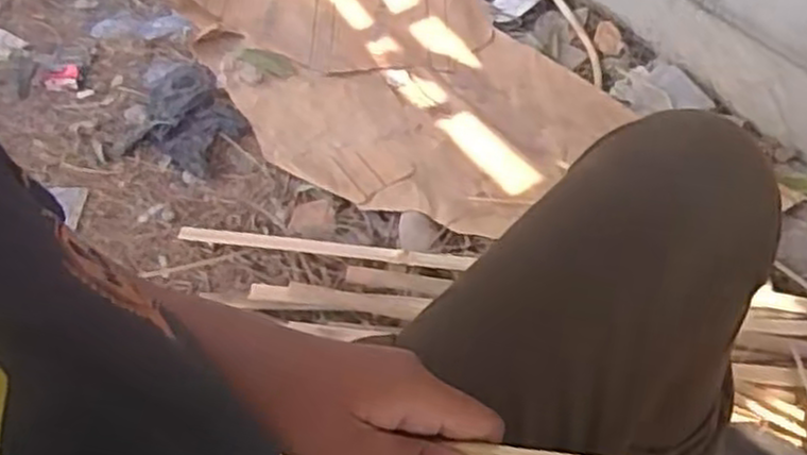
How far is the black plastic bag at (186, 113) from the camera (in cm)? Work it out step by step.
Opposite edges: (148, 87), (248, 128)
True span ≈ 18.4 cm
Span in pixels = √((248 - 148)² + (128 - 87)²) = 108 px
Focal length ≈ 800 px
Depth = focal length × true span / span in pixels = 800 × 18.4 / 108 = 136.3 cm
